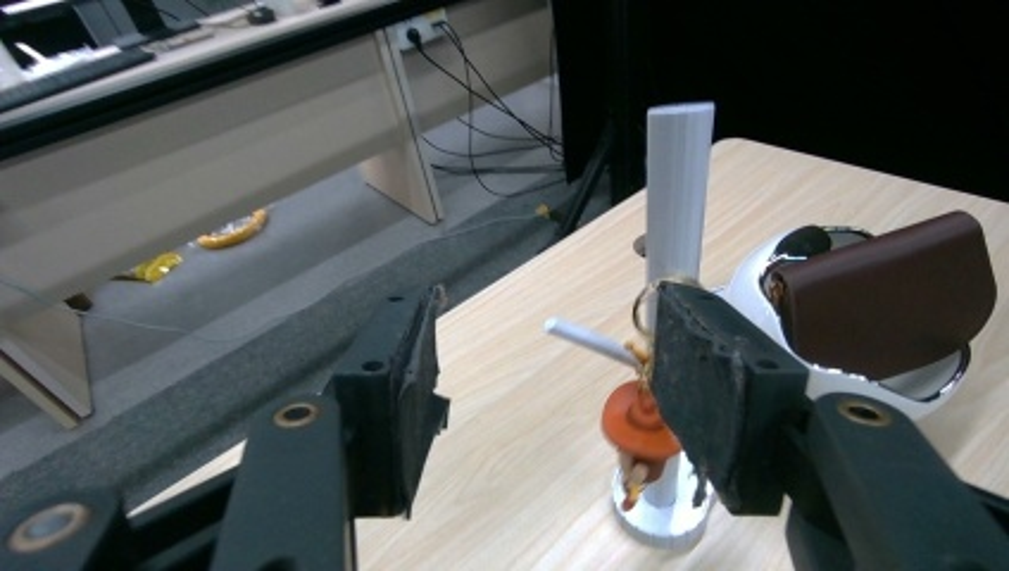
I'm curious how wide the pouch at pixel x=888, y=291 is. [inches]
4.2 inches

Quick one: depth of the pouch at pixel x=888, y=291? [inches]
11.0 inches

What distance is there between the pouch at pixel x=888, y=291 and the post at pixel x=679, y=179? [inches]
7.6 inches

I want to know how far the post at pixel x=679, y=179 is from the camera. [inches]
6.6 inches

